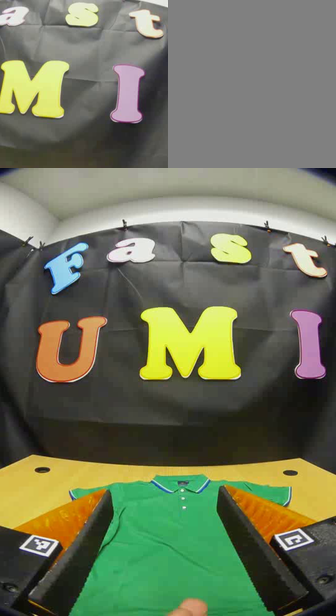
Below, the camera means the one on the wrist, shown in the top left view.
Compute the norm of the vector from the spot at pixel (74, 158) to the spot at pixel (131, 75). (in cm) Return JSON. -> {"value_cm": 52.4}
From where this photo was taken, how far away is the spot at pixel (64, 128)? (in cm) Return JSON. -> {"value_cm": 70.6}
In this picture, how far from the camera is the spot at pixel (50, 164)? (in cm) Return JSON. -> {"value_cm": 66.5}
